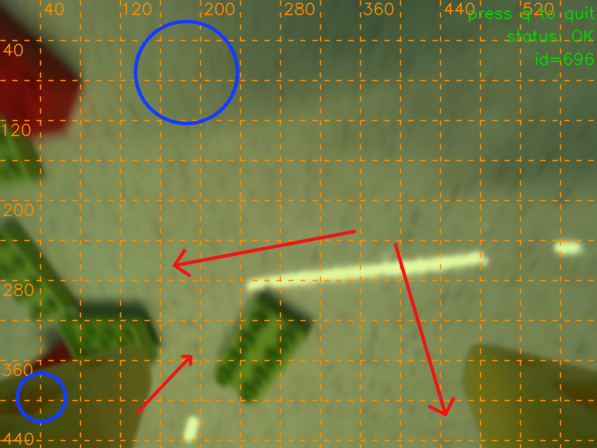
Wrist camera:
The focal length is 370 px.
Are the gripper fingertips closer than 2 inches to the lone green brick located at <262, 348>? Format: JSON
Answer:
{"estimate": false}
